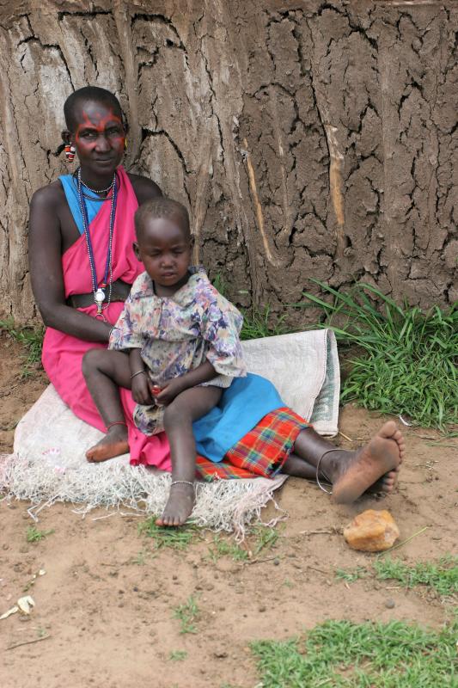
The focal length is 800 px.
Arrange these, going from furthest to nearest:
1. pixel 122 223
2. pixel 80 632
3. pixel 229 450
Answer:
1. pixel 122 223
2. pixel 229 450
3. pixel 80 632

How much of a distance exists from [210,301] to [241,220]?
92 cm

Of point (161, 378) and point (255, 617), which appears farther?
point (161, 378)

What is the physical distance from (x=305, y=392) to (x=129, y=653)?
162 cm

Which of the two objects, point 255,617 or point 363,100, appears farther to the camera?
point 363,100

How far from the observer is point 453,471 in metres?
3.14

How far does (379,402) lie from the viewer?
3.61 metres

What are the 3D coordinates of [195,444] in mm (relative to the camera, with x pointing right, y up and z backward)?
(-128, -382, -3053)

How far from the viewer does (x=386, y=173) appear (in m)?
3.59

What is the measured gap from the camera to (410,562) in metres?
2.62

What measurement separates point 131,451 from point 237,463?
0.44m

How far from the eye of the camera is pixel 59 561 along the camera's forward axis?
270 centimetres

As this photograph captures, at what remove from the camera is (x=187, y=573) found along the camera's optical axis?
261cm

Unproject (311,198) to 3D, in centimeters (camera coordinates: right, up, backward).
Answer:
(39, 68, -374)

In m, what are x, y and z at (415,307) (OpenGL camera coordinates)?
(0.87, 0.17, -3.72)

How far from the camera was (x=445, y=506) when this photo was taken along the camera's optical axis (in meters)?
2.92

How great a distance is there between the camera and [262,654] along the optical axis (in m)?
2.24

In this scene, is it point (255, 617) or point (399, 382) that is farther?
point (399, 382)

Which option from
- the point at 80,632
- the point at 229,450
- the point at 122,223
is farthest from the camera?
the point at 122,223

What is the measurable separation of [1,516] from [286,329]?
66.0 inches

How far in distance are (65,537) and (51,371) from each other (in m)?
1.09

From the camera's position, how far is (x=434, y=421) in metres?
3.47

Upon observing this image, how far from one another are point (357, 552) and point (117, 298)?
1.68m
